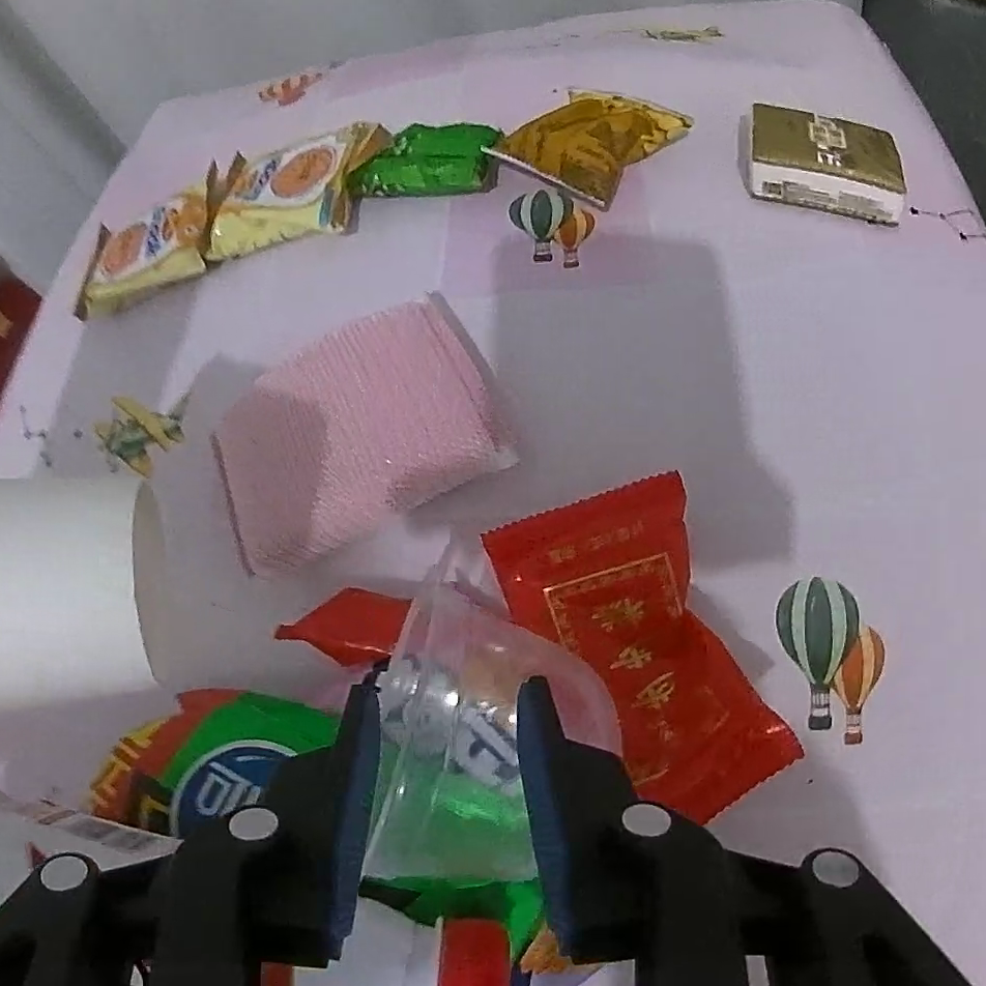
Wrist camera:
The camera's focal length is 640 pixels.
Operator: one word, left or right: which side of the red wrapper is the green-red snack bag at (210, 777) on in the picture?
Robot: left
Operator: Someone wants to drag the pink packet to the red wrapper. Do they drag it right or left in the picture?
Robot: right
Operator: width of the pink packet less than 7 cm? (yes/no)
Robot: no
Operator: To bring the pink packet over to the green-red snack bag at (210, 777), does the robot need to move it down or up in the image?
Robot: down
